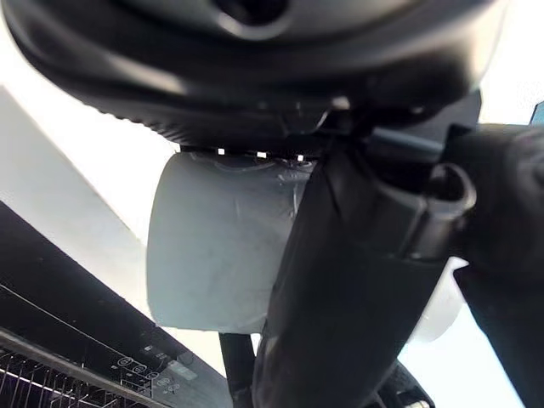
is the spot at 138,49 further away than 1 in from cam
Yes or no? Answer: Yes
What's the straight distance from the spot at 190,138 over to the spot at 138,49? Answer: About 33 mm apart.
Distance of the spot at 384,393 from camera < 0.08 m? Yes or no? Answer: No
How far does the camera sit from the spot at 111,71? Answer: Somewhere near 51 mm.
